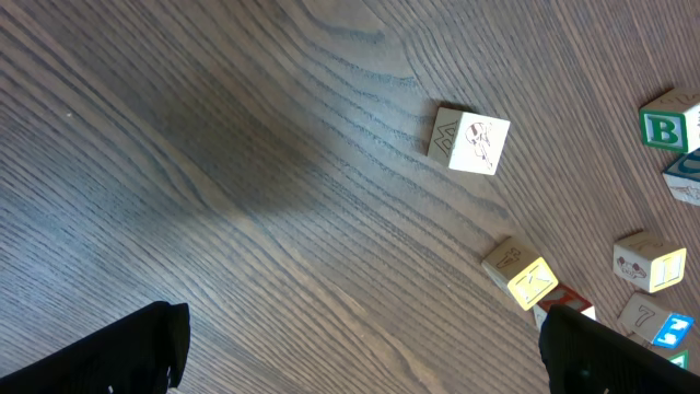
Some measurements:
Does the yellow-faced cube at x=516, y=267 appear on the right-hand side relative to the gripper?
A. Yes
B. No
A
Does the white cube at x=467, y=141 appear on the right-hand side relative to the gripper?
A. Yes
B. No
A
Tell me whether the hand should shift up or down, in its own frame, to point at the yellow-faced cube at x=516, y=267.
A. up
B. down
B
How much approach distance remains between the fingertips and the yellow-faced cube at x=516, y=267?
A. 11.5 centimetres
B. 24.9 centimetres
A
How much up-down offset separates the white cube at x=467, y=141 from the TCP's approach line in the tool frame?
up 1.6 centimetres
